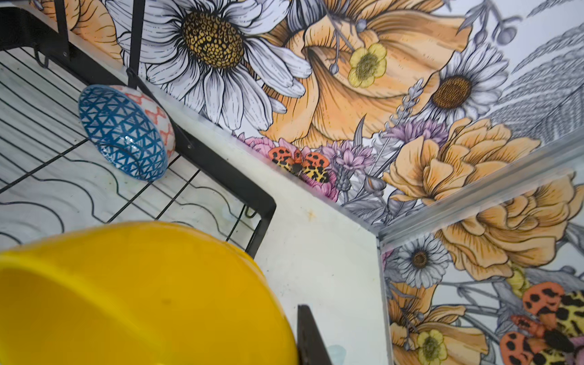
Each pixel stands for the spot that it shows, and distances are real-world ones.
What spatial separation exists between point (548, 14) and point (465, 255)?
1.212ft

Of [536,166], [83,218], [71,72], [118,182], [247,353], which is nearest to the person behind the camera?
[247,353]

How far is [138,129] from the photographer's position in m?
0.307

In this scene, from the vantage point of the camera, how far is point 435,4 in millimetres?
312

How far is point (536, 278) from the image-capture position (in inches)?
14.28

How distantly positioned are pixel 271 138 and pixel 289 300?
0.297 meters

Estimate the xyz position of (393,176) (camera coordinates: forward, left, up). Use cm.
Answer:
(50.8, -22.2, 1.1)

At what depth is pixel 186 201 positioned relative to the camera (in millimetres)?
321

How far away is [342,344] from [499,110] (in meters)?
0.442

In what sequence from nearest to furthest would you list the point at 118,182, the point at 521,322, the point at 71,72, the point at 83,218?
the point at 83,218 < the point at 118,182 < the point at 71,72 < the point at 521,322

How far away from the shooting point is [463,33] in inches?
12.90

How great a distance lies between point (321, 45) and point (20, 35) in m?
0.406

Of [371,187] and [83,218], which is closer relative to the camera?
[83,218]

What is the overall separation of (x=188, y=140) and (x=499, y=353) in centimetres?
55.7

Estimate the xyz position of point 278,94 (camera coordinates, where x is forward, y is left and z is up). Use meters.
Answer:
(0.422, 0.026, 0.150)

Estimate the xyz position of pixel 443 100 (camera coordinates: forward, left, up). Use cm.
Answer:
(38.9, -24.9, 12.6)

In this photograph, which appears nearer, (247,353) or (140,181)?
(247,353)

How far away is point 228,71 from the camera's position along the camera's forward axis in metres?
0.407

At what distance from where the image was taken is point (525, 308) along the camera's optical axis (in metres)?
0.354

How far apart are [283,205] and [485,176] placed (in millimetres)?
410

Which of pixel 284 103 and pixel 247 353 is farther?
pixel 284 103

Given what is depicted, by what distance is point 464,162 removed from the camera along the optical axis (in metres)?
0.459

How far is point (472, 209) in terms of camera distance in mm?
484
